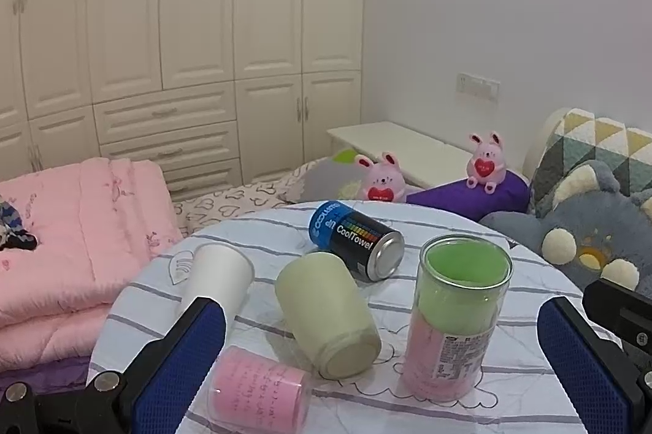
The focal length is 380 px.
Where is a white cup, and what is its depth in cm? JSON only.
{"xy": [221, 273], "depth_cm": 34.7}
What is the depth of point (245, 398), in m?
0.225
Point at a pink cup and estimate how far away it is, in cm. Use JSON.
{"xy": [256, 392], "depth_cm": 22.9}
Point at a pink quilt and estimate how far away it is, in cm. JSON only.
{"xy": [72, 209], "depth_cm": 85.8}
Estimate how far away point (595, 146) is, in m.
0.946
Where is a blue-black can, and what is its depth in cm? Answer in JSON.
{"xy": [372, 248], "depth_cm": 41.4}
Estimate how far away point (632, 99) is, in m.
0.968
